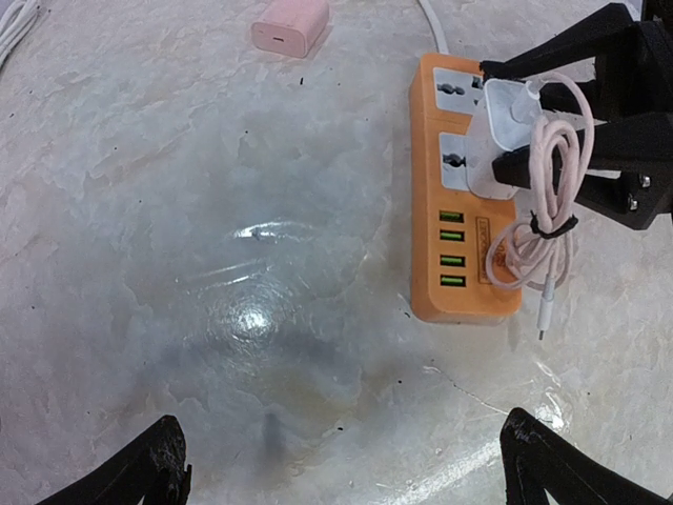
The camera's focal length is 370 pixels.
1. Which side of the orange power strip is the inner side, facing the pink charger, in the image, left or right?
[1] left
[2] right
[1]
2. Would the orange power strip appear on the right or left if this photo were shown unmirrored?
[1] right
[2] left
[1]
